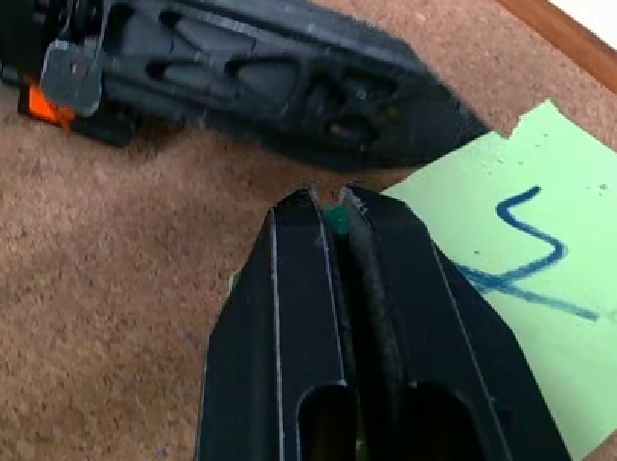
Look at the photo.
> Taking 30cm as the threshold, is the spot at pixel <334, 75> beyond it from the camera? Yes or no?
No
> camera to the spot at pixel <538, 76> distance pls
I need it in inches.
It's about 8.7in away.
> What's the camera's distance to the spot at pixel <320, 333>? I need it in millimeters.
That's 63mm.
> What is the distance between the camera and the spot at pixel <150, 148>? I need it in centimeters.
I'd say 16.9cm.
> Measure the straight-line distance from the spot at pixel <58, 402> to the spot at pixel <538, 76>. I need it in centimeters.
~19.1cm
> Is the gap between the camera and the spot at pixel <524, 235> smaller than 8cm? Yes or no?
No
